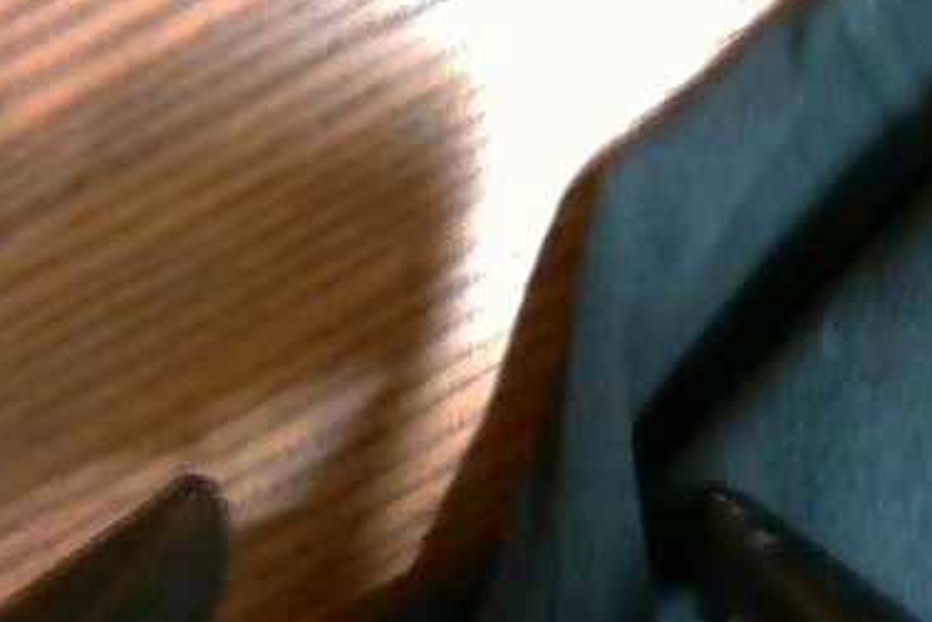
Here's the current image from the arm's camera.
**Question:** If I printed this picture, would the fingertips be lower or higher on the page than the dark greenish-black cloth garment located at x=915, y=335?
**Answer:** lower

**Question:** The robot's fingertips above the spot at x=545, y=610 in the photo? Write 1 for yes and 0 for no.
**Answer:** 1

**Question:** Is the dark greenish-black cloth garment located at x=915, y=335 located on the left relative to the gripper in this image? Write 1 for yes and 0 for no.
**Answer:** 0

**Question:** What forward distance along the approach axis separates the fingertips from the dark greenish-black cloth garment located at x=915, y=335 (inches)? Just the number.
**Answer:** 0.6

